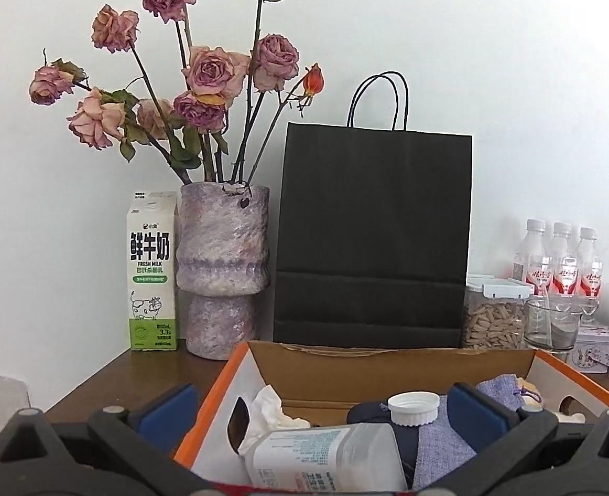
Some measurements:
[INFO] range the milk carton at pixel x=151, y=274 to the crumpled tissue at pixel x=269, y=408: 31cm
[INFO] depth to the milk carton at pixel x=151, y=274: 53cm
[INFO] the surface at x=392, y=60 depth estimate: 60cm
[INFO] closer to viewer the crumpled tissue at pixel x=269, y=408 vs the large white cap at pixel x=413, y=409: the large white cap
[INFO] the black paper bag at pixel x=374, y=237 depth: 51cm
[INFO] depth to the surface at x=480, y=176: 60cm
